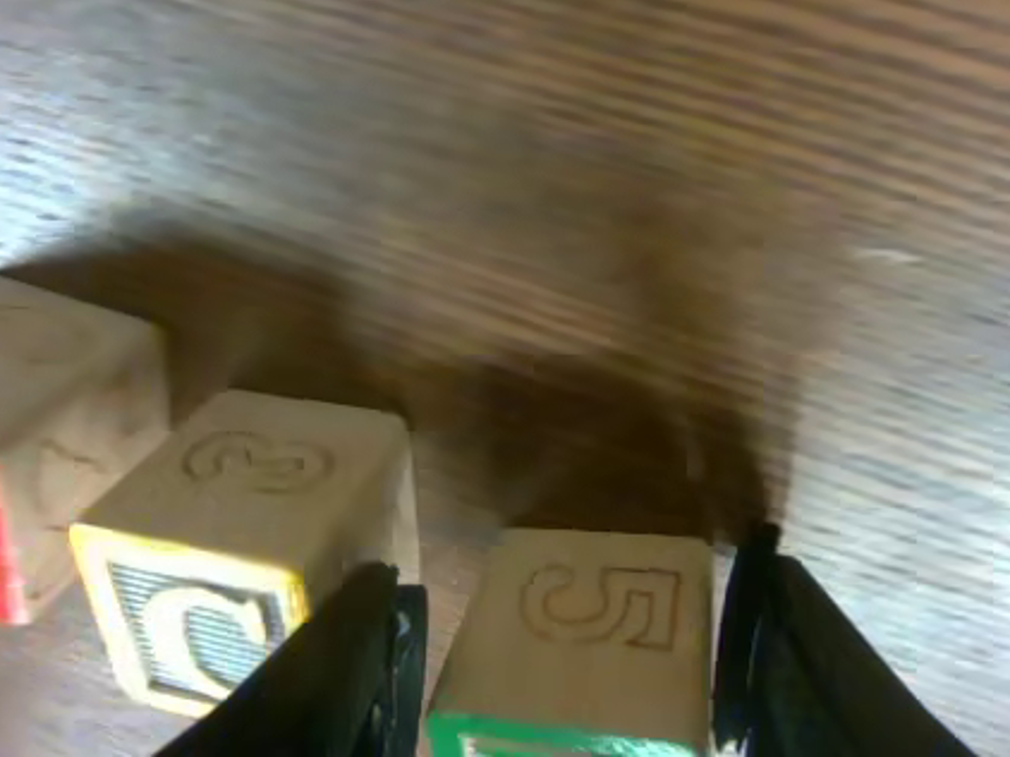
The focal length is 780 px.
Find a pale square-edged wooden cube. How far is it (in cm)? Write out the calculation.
Pixel: (573, 676)
Edge pixels: (453, 643), (709, 643)
Size in the image = 709 - 453 = 256 px
Actual size ≈ 3.0 cm
Distance = focal length × actual size / size in the image = 780 × 3.0 / 256 = 9.1 cm
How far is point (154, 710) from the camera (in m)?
0.157
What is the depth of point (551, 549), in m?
0.104
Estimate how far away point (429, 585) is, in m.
0.121
